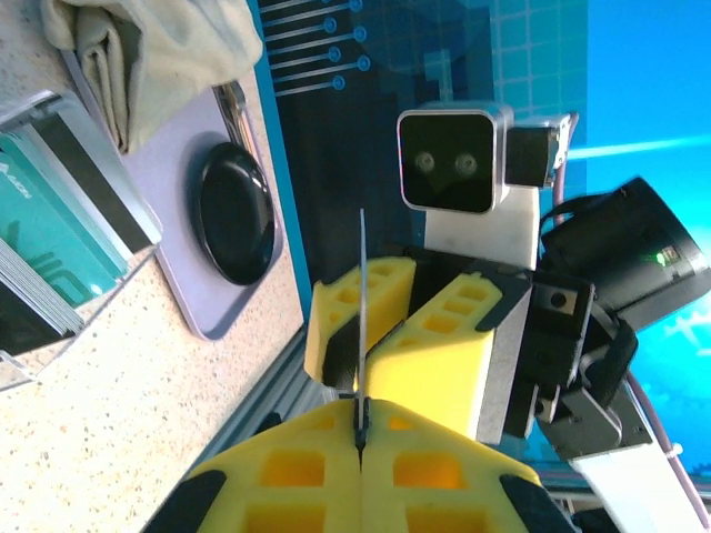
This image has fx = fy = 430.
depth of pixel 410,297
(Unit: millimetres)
It's about 177 mm away.
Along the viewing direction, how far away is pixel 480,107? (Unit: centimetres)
Pixel 480,107 sits about 16.4 cm away.
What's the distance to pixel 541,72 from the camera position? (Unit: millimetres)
About 540 mm from the camera.
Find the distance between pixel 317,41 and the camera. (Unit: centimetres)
It's roughly 59.5 cm from the lens.
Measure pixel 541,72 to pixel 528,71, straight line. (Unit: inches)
About 0.6 in apart.
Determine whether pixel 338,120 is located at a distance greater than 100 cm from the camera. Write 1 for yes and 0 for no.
0
